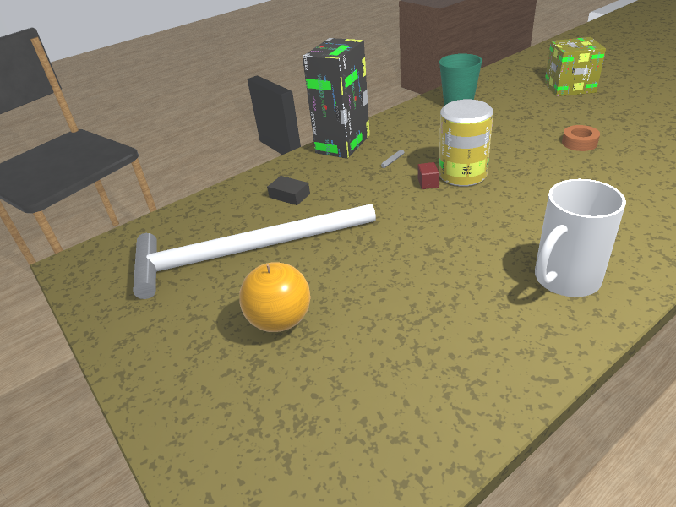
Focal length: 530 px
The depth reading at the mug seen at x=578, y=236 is five hundred fifty-one millimetres.
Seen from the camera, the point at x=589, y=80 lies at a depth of nine hundred ninety-five millimetres.
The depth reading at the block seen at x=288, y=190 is eight hundred one millimetres.
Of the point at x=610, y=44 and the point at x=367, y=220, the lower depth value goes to the point at x=367, y=220.
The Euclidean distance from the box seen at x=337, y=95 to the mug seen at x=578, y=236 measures four hundred forty-five millimetres.
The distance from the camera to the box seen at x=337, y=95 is eight hundred thirty-five millimetres.
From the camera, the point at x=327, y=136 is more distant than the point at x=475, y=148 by one hundred thirty-six millimetres.
